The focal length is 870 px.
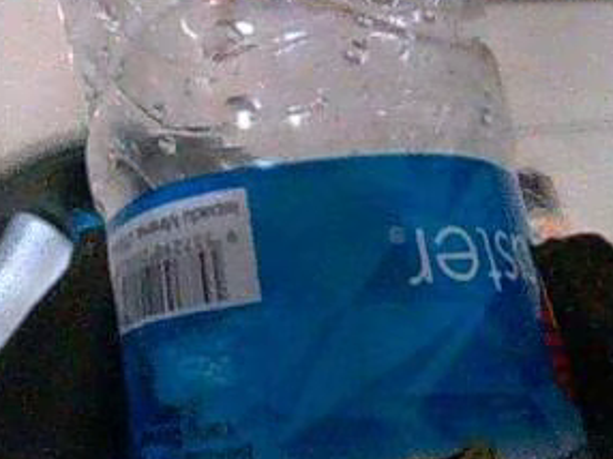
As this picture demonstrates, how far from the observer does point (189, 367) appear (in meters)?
0.07

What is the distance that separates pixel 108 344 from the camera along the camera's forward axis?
0.239 feet

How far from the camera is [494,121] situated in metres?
0.09

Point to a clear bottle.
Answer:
[279,125]

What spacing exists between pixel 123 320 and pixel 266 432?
17 millimetres

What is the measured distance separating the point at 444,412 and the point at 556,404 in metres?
0.01

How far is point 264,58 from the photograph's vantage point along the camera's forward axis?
77 millimetres

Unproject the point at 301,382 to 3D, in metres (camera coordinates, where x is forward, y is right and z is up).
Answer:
(0.066, 0.000, -0.011)

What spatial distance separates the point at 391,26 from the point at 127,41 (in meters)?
0.03

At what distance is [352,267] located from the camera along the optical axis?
6.8 centimetres

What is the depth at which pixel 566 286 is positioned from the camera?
8.4 cm

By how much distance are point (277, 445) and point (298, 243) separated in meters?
0.01

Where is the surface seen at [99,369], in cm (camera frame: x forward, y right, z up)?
(7.0, -1.7, -1.1)

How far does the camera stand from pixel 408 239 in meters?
0.07

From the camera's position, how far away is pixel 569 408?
75mm
